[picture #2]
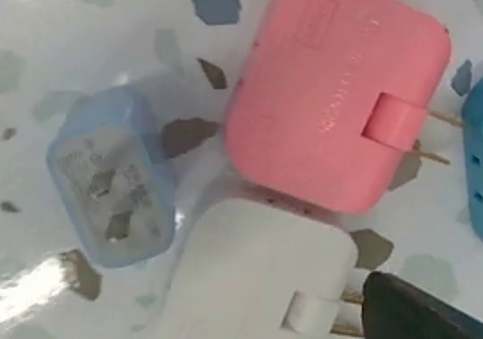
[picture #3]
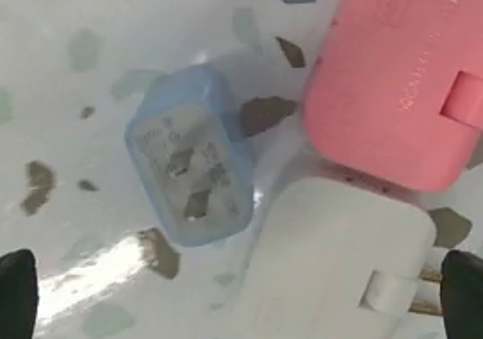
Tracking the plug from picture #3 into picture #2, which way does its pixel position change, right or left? left
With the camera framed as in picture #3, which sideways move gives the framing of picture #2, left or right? right
